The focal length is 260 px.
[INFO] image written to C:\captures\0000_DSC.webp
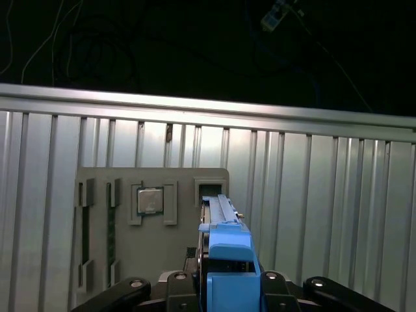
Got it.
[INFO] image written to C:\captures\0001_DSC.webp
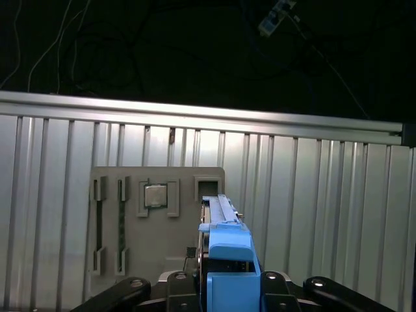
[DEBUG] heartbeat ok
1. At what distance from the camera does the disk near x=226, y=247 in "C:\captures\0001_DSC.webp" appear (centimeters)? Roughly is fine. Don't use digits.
eleven centimetres
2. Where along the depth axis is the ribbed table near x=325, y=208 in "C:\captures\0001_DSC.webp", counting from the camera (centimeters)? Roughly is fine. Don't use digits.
forty-two centimetres
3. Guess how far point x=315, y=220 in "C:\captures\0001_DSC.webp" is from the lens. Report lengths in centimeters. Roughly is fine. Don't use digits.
forty-two centimetres
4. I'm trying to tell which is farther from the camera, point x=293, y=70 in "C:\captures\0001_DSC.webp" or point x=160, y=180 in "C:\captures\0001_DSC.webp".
point x=293, y=70 in "C:\captures\0001_DSC.webp"
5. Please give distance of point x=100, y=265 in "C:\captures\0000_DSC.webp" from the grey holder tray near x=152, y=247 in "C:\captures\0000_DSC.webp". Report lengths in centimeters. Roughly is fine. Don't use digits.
seven centimetres
